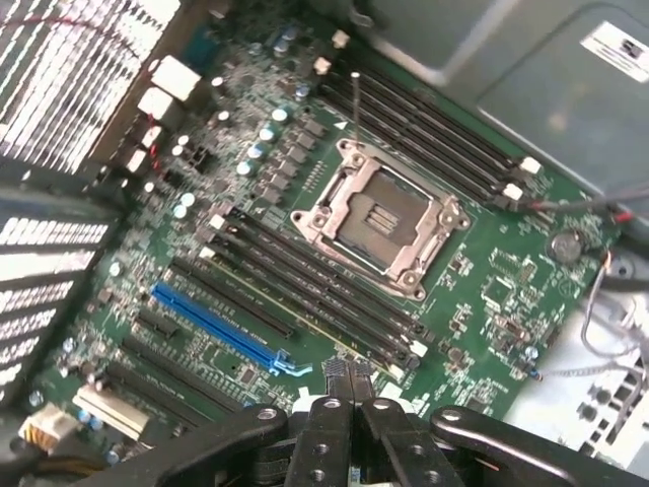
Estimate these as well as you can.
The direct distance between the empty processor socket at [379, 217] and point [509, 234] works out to 4 inches.
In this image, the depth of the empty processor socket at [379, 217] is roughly 11 inches.
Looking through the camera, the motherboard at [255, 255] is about 10 inches away.
